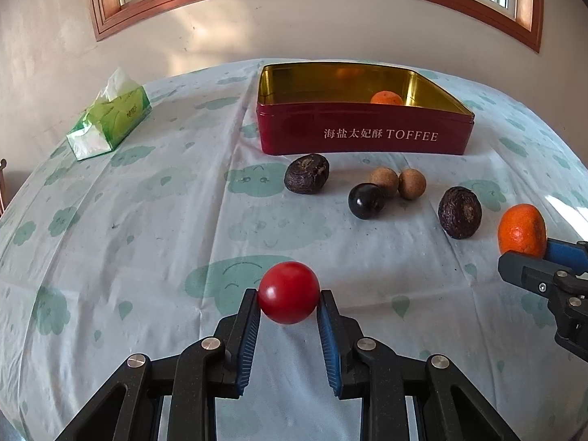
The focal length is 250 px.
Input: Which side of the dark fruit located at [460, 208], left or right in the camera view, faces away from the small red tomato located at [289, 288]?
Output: Right
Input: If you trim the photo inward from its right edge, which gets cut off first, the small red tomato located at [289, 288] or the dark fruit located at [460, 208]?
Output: The dark fruit
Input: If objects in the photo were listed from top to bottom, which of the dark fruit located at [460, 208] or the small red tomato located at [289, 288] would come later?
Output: The small red tomato
